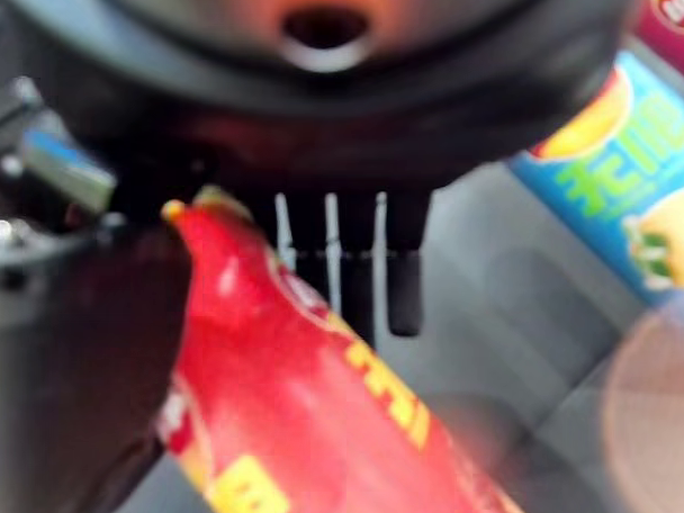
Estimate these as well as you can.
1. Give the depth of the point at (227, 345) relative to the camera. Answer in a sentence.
Relative to the camera, the point at (227, 345) sits at a depth of 86 millimeters.
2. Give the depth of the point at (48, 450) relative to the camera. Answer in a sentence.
Relative to the camera, the point at (48, 450) sits at a depth of 64 millimeters.
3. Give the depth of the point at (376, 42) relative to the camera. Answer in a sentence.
Relative to the camera, the point at (376, 42) sits at a depth of 47 millimeters.
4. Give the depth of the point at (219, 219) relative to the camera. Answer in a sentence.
Relative to the camera, the point at (219, 219) sits at a depth of 92 millimeters.
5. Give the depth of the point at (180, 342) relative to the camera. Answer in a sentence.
Relative to the camera, the point at (180, 342) sits at a depth of 79 millimeters.
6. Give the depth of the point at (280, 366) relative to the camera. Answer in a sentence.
Relative to the camera, the point at (280, 366) sits at a depth of 85 millimeters.
